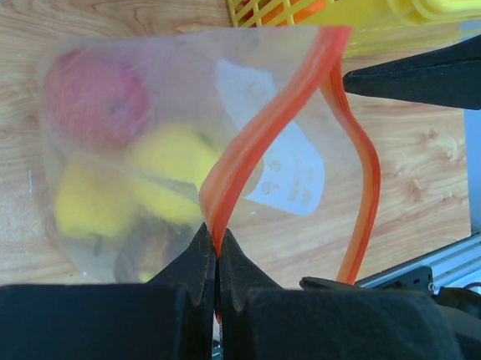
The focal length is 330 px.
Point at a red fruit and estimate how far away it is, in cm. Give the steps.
Pixel: (94, 98)
Edge pixels: (97, 51), (97, 149)
Size in pixels = 149 - 51 = 98 px
Physical size ≈ 9.8 cm
Distance = focal length × physical size / size in pixels = 330 × 9.8 / 98 = 33.0 cm
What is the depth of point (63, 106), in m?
0.303
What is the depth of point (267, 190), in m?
0.409
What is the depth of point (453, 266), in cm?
60.9
